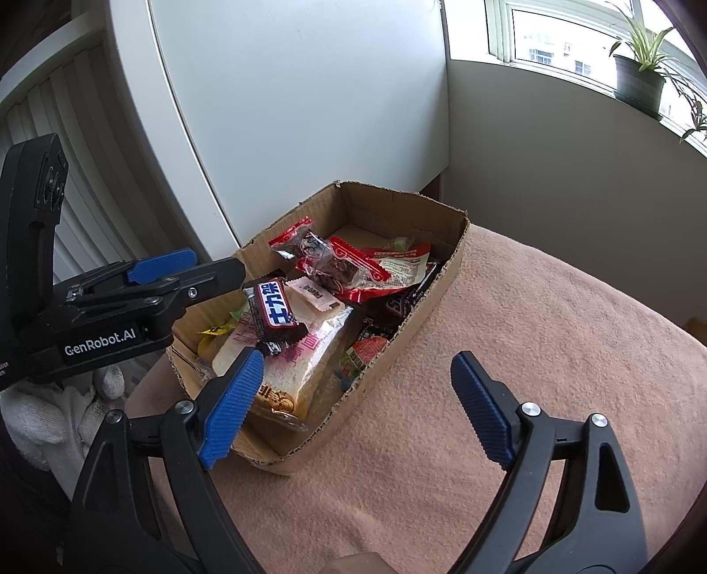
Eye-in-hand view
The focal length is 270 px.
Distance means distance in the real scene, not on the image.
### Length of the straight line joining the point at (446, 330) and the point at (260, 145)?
approx. 27.6 centimeters

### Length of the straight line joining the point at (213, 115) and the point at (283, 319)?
approx. 21.6 centimeters

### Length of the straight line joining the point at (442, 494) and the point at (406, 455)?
approx. 4.1 centimeters

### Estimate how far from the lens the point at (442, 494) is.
approx. 13.1 centimeters

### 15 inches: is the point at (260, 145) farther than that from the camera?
no

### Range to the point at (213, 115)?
approx. 21.0 centimeters

